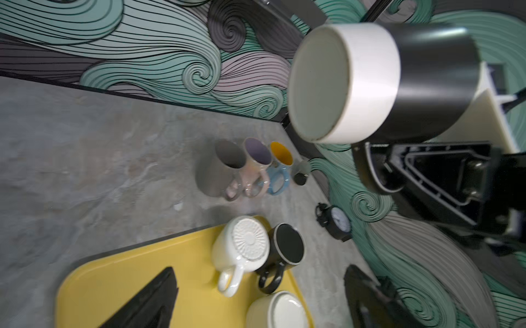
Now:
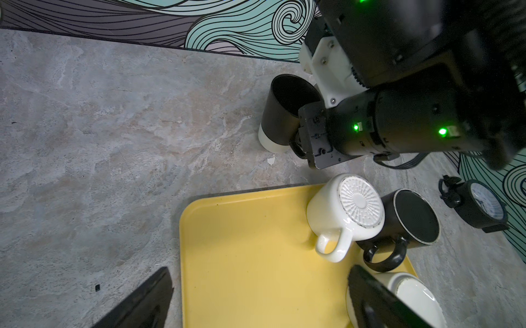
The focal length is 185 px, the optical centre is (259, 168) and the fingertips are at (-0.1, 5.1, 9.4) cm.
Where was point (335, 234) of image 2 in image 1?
[231, 270]
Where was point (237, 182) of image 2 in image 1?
[138, 235]
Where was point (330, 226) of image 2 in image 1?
[227, 264]
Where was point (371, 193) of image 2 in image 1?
[259, 230]
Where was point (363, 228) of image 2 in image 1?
[251, 261]
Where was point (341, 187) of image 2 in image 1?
[235, 229]
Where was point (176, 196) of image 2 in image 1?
[54, 263]
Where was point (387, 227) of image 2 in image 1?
[271, 256]
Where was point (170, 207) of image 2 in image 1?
[44, 279]
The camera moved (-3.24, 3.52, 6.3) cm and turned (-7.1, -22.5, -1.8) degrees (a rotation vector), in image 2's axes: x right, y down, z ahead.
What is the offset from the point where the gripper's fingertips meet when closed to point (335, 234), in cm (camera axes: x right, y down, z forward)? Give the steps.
In image 1: (231, 270)
Lens distortion: small
Without the rotation = (231, 270) rotated by (7.1, 22.5, 1.8) degrees = (302, 243)
Disparity in x = 302 - 335 = -33 px
Pixels from centre = 302 - 259 = 43 px
Depth = (focal length * move right - pixels from centre * move ahead) / disparity = (185 * (-3.24) - 43 * 6.3) / (-33) = (-599.4 - 270.9) / (-33) = -870.3 / (-33) = 26.4 cm
Right of the camera ~ 10.8 cm
Down from the camera ~ 8.8 cm
From the fingertips = (right, down, depth) - fingertips = (10.8, 8.8, 26.4) - (-0.1, 5.1, 9.4) = (10.9, 3.7, 17.0) cm
Between the fingers? no
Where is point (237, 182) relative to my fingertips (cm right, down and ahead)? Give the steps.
In image 1: (138, 235)
Lens distortion: small, but non-square pixels can throw off triangulation
Depth ~ 32.7 cm
Right of the camera = (x - centre x) * depth / focal length = (237 - 259) * 32.7 / 185 = -3.9 cm
Down from the camera = (y - centre y) * depth / focal length = (182 - 168) * 32.7 / 185 = 2.5 cm
From the fingertips = (right, down, depth) - fingertips = (-3.9, 2.5, 32.7) - (-0.1, 5.1, 9.4) = (-3.8, -2.6, 23.3) cm
Between the fingers? no
